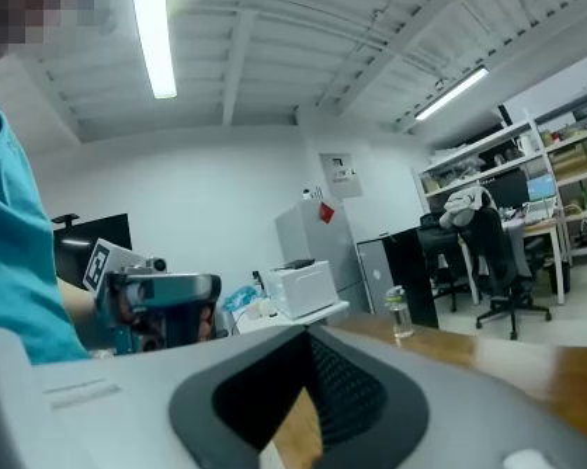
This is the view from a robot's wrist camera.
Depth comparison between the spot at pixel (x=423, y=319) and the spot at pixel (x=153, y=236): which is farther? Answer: The spot at pixel (x=153, y=236)
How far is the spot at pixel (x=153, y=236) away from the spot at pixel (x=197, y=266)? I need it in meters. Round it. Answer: 0.7 metres
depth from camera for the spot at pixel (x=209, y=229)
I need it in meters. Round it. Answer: 2.6 metres
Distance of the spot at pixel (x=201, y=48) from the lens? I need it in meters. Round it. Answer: 1.7 metres
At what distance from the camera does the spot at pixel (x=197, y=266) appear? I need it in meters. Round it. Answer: 2.5 metres
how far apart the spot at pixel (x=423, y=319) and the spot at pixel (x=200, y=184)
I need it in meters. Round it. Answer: 2.9 metres
